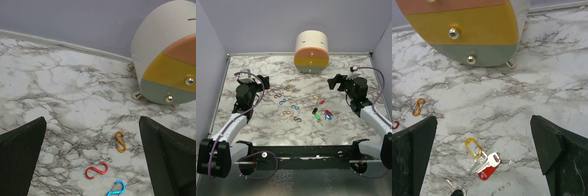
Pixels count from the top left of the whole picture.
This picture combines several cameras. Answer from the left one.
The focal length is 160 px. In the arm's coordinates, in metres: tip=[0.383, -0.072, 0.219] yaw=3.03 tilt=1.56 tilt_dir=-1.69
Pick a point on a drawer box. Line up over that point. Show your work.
Drawer box: at (180, 63)
Where the gripper would land: (58, 175)
Error right in the image ≈ 0.216 m
Error up in the image ≈ 0.214 m
Image right, in the arm's axes = (cos(yaw), sin(yaw)) = (cos(3.03), sin(3.03)) = (-0.994, 0.111)
Image up, in the arm's axes = (-sin(yaw), cos(yaw)) = (-0.111, -0.994)
Move = error right · image right + error up · image up = 0.216 · (-0.994, 0.111) + 0.214 · (-0.111, -0.994) = (-0.238, -0.189) m
Goal = tip + move = (0.383, -0.072) + (-0.238, -0.189) = (0.145, -0.261) m
Distance to move = √((-0.238)² + (-0.189)²) = 0.304 m
Lined up before moving (within 0.02 m)? 0.304 ≥ 0.02, so no
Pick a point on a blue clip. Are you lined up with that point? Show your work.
Blue clip: at (116, 189)
Where the gripper would land: (58, 175)
Error right in the image ≈ 0.119 m
Error up in the image ≈ -0.017 m
Image right, in the arm's axes = (cos(yaw), sin(yaw)) = (cos(3.03), sin(3.03)) = (-0.994, 0.111)
Image up, in the arm's axes = (-sin(yaw), cos(yaw)) = (-0.111, -0.994)
Move = error right · image right + error up · image up = 0.119 · (-0.994, 0.111) + (-0.017) · (-0.111, -0.994) = (-0.116, 0.030) m
Goal = tip + move = (0.383, -0.072) + (-0.116, 0.030) = (0.267, -0.042) m
Distance to move = √((-0.116)² + 0.030²) = 0.120 m
Lined up (within 0.02 m)? 0.120 ≥ 0.02, so no
